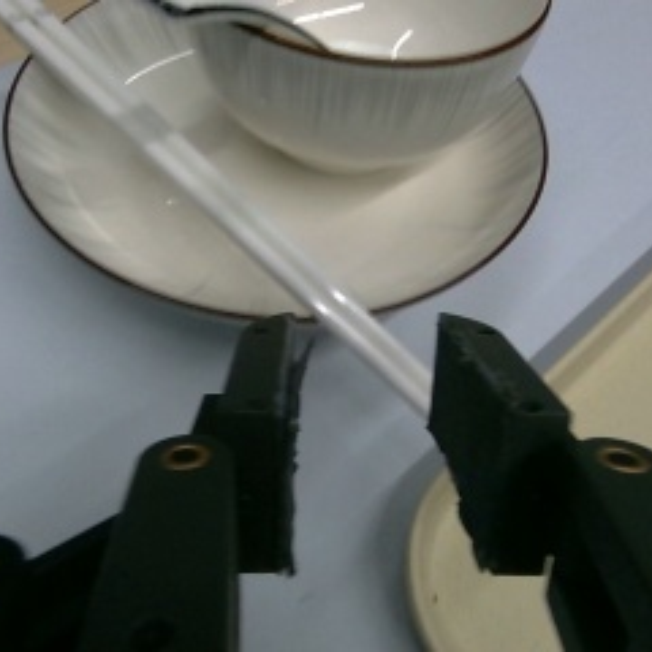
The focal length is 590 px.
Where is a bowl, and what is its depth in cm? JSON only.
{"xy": [359, 104], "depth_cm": 15.7}
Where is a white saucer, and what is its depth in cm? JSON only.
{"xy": [400, 229], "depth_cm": 20.6}
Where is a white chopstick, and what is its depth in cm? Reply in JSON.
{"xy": [52, 42], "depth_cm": 20.3}
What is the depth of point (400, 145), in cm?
17.5
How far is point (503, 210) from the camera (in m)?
0.19
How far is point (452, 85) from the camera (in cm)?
15.6
